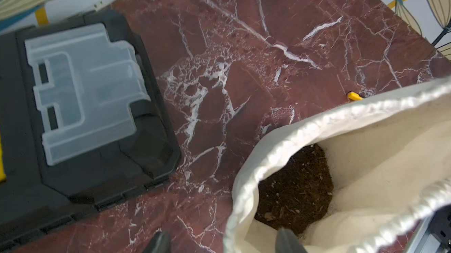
> Measure how far the toolbox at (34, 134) is from the gripper's fingertips. In inches, please. Roughly is fine. Format: JSON
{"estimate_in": 9}
